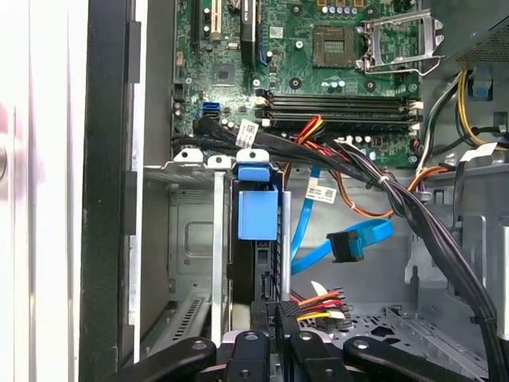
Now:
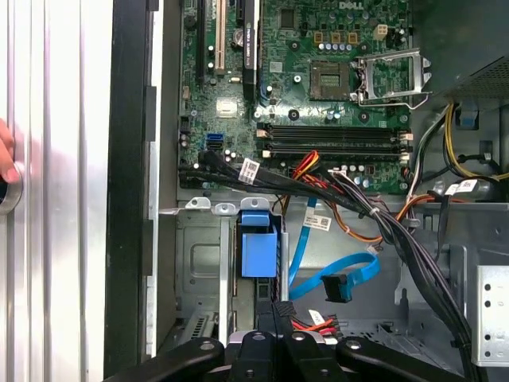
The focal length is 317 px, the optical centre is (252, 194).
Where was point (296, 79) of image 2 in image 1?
[298, 45]
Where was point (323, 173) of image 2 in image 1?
[327, 141]
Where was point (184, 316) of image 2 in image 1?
[177, 299]
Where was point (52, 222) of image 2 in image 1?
[38, 199]
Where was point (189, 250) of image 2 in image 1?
[184, 228]
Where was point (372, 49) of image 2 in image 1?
[379, 14]
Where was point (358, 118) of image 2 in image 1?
[364, 87]
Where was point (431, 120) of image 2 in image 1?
[442, 90]
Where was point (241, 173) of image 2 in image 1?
[238, 137]
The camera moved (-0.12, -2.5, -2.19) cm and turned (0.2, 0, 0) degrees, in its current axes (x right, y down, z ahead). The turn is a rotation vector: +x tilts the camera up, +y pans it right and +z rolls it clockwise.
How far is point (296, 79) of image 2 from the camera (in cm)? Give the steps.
Same point in image 1: (298, 45)
Lens distortion: small
Corrected for the turn = (298, 45) rotated by (-0.2, 0, 0) degrees = (298, 46)
Shift in y = 46 − 79 = -33 px
Pixels from centre = 46 − 194 = -148 px
Depth = (focal length × move down − pixels from centre × move ahead) ÷ shift = (317 × (-2.5) − (-148) × (-2.19)) ÷ (-33) = (-792.5 − 324.12) ÷ (-33) = -1116.62 ÷ (-33) = 33.8 cm
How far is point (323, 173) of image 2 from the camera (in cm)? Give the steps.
Same point in image 1: (327, 141)
Lens distortion: small
Corrected for the turn = (327, 141) rotated by (-0.2, 0, 0) degrees = (327, 142)
Shift in y = 142 − 173 = -31 px
Pixels from centre = 142 − 194 = -52 px
Depth = (focal length × move down − pixels from centre × move ahead) ÷ shift = (317 × (-2.5) − (-52) × (-2.19)) ÷ (-31) = (-792.5 − 113.88) ÷ (-31) = -906.38 ÷ (-31) = 29.2 cm
